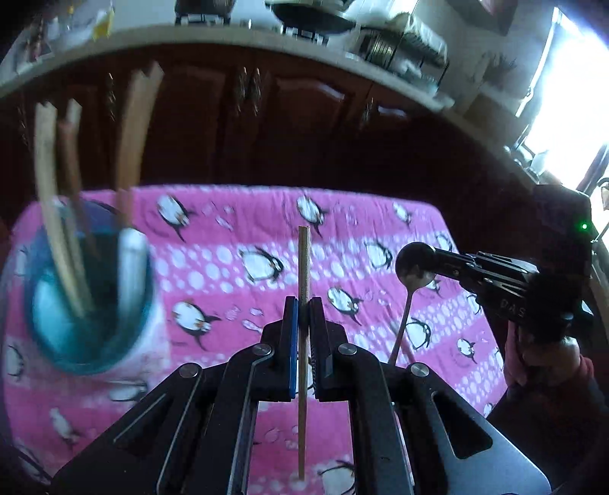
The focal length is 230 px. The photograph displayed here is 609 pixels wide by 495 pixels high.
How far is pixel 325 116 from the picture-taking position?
70.2 cm

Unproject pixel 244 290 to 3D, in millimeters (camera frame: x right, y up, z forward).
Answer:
(-68, -50, 274)

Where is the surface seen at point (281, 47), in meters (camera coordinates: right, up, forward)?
(-0.052, 0.544, 0.458)

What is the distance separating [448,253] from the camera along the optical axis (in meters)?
0.17

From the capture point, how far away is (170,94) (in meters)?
0.47

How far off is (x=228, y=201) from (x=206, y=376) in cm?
26.0

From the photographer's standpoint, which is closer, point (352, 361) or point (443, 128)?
point (352, 361)

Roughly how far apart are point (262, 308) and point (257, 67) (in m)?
0.63

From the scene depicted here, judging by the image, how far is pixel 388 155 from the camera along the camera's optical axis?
915mm

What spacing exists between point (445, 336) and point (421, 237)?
7.87 inches

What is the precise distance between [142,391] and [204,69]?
2.306 feet

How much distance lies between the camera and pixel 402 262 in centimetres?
19.0

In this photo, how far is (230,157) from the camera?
0.72 meters

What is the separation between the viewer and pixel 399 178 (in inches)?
41.06

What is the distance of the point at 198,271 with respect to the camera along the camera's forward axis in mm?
269

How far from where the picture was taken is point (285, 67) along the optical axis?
527 millimetres

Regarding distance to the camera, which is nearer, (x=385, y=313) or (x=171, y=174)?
(x=385, y=313)

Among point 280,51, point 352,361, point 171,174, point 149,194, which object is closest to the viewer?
point 352,361

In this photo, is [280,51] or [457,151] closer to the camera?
[280,51]

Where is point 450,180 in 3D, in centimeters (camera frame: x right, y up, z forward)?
(62.1, 28.4, 80.4)

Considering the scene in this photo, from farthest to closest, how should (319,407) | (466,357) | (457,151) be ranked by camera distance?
(457,151), (466,357), (319,407)

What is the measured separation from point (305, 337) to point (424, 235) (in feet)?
1.35

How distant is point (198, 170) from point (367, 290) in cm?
67.0
